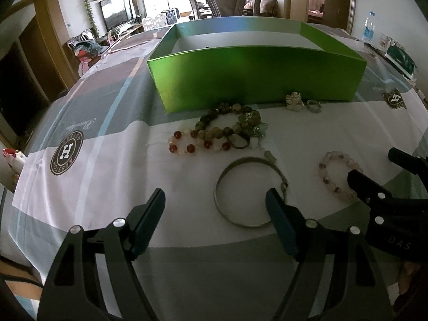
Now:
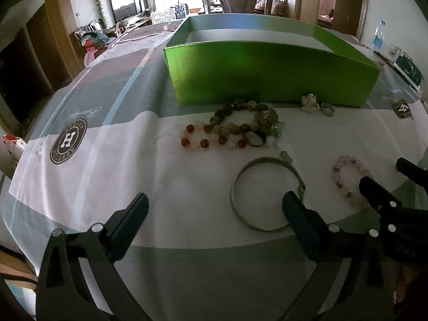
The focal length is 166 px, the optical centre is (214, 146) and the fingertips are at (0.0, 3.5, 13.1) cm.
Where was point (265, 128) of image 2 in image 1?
[247, 130]
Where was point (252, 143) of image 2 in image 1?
[236, 145]
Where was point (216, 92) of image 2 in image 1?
[202, 98]
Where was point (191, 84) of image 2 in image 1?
[177, 92]
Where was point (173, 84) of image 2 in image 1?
[160, 93]
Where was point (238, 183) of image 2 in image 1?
[222, 183]
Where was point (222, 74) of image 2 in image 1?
[208, 80]
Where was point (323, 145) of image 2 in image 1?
[308, 142]
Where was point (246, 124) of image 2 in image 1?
[228, 128]
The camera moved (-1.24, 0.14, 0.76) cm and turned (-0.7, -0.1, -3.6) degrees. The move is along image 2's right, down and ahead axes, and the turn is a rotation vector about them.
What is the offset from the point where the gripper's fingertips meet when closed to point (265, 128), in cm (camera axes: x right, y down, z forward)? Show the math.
In image 1: (247, 130)
Lens distortion: small
Without the rotation = (247, 130) rotated by (0.7, 0.1, 3.6) degrees = (248, 130)
Shift in x = 248 - 265 = -17 px
Pixels from centre = 248 - 214 = 34 px
Depth = (focal length × move right - pixels from centre × move ahead) / shift = (166 × (-1.24) - 34 × 0.76) / (-17) = (-205.84 - 25.84) / (-17) = -231.68 / (-17) = 13.6 cm
Right of the camera = (x - centre x) × depth / focal length = (265 - 214) × 13.6 / 166 = 4.2 cm
Down from the camera = (y - centre y) × depth / focal length = (128 - 146) × 13.6 / 166 = -1.5 cm
Offset = (right, down, depth) - fingertips = (4.2, -1.5, 13.6) - (0.0, 3.5, 13.1) = (4.2, -5.0, 0.5) cm
Between the fingers? no
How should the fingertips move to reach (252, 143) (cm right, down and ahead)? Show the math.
In image 1: (236, 145)
Lens distortion: small
Without the rotation = (236, 145) rotated by (0.7, 0.1, 3.6) degrees = (236, 144)
Shift in x = 236 - 252 = -16 px
Pixels from centre = 236 - 214 = 22 px
Depth = (focal length × move right - pixels from centre × move ahead) / shift = (166 × (-1.24) - 22 × 0.76) / (-16) = (-205.84 - 16.72) / (-16) = -222.56 / (-16) = 13.9 cm
Right of the camera = (x - centre x) × depth / focal length = (252 - 214) × 13.9 / 166 = 3.2 cm
Down from the camera = (y - centre y) × depth / focal length = (143 - 146) × 13.9 / 166 = -0.3 cm
Offset = (right, down, depth) - fingertips = (3.2, -0.3, 13.9) - (0.0, 3.5, 13.1) = (3.2, -3.8, 0.8) cm
Between the fingers? no
